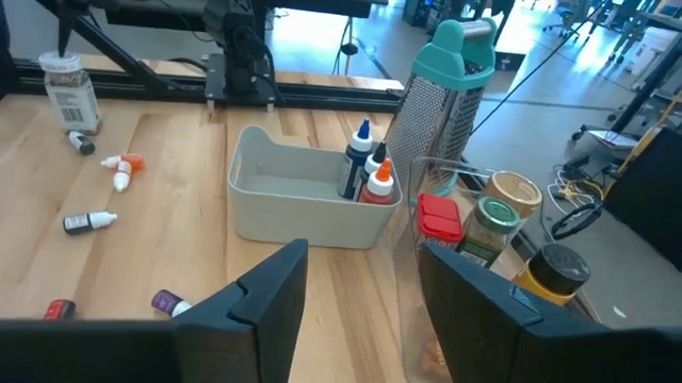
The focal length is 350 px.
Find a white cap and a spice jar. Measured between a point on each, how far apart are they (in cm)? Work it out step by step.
White cap: at (55, 64), depth ≈ 43.7 cm
Spice jar: at (491, 222), depth ≈ 34.9 cm
Offset across the image ≈ 55.1 cm
Depth offset = 43.7 − 34.9 = 8.8 cm
Total distance = √(offset across the image² + depth offset²) = √(55.1² + 8.8²) = 55.8 cm
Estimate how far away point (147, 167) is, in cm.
47.9
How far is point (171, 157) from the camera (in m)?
0.504
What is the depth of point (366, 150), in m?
0.451
